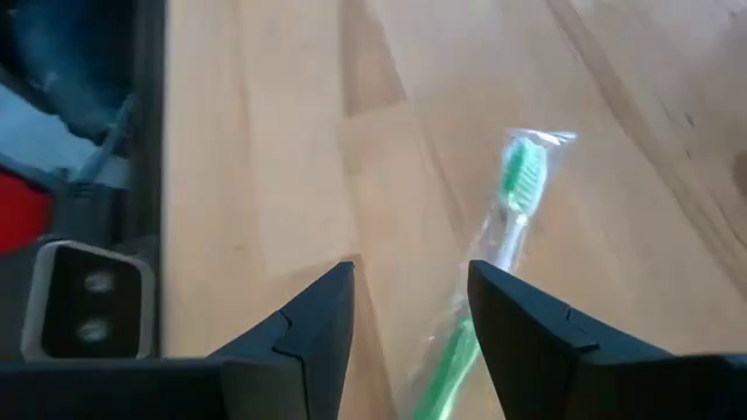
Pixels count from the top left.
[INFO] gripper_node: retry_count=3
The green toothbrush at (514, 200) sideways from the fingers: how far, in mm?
43 mm right
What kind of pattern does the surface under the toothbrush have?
It has a wood grain pattern with visible joins between the boards.
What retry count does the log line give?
The log line gives a retry count of 3.
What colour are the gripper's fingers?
Black
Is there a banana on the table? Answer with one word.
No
